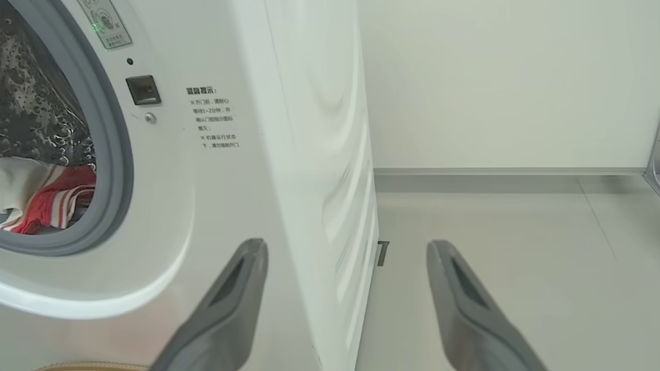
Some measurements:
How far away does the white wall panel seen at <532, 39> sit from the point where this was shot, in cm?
80.6 centimeters.
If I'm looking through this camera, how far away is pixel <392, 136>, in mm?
Close to 949 millimeters.
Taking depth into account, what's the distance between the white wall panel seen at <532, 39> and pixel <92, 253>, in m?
approx 0.816 meters
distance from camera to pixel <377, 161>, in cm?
Its depth is about 98.4 centimeters.
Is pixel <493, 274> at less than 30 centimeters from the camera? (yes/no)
No.
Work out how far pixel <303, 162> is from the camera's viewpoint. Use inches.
I'd say 15.1 inches.
